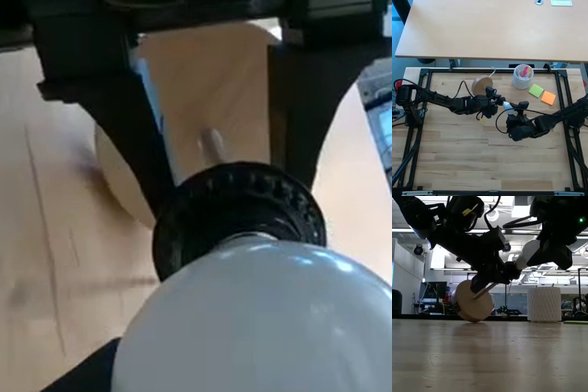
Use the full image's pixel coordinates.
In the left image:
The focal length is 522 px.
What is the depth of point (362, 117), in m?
1.25
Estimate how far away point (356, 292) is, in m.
0.08
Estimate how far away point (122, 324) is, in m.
0.32
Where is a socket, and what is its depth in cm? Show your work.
Position in the image: (239, 221)
Opposite edges: (154, 229), (310, 195)
Size in pixels = sqrt((310 - 154)^2 + (229 - 195)^2) = 160 px
Physical size: about 5.1 cm
Distance from the camera = focal length * physical size / size in pixels = 522 * 5.1 / 160 = 16.6 cm
